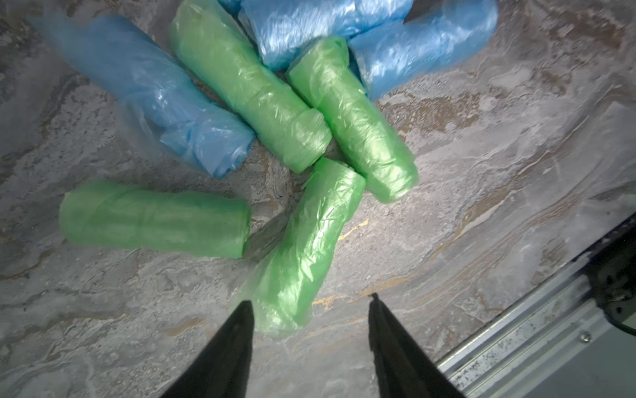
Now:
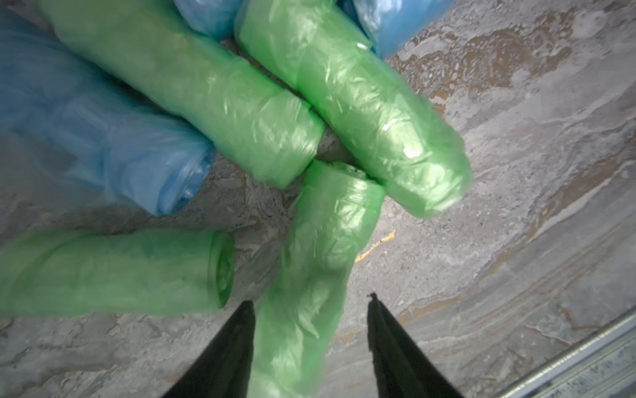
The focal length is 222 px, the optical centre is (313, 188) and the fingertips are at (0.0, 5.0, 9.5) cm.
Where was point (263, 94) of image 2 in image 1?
[300, 108]
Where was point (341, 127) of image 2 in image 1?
[343, 136]
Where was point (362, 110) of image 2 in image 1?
[357, 127]
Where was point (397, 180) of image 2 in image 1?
[374, 174]
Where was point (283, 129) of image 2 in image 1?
[310, 130]
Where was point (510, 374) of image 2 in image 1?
[444, 346]
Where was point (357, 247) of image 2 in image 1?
[345, 217]
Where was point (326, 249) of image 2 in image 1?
[326, 214]
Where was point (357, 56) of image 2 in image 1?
[358, 96]
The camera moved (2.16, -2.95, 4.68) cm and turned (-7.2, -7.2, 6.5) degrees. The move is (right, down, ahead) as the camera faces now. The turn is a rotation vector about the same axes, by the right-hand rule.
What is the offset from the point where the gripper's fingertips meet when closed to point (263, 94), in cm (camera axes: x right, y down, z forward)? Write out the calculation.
Match in image 1: (300, 108)
Lens distortion: small
With the camera's turn undone = (300, 108) rotated by (7.2, 7.2, -6.5) degrees = (317, 76)
Shift in x = 317 − 263 = 54 px
Pixels from centre = 317 − 313 = 4 px
Depth = (focal length × move right − pixels from centre × move ahead) / shift = (222 × 2.16 − 4 × 4.68) / 54 = (479.52 − 18.72) / 54 = 460.8 / 54 = 8.5 cm
Right of the camera ≈ -1.9 cm
Down from the camera ≈ -3.4 cm
Offset = (right, down, depth) − fingertips = (-1.9, -3.4, 8.5) − (0.0, 5.0, 9.5) = (-1.9, -8.4, -1.0) cm
If I closed now, would that point be between the fingertips? no
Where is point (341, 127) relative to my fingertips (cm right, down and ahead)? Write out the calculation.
Match in image 1: (343, 136)
Lens distortion: small
With the camera's turn undone = (343, 136) rotated by (7.2, 7.2, -6.5) degrees = (366, 99)
Shift in y = 99 − 127 = -28 px
Pixels from centre = 99 − 188 = -89 px
Depth = (focal length × move down − pixels from centre × move ahead) / shift = (222 × (-2.95) − (-89) × 4.68) / (-28) = (-654.9 − (-416.52)) / (-28) = -238.38 / (-28) = 8.5 cm
Right of the camera = (x − centre x) × depth / focal length = (341 − 313) × 8.5 / 222 = 1.1 cm
Down from the camera = (y − centre y) × depth / focal length = (127 − 188) × 8.5 / 222 = -2.3 cm
Offset = (right, down, depth) − fingertips = (1.1, -2.3, 8.5) − (0.0, 5.0, 9.5) = (1.1, -7.3, -1.0) cm
If I closed now, would that point be between the fingertips? no
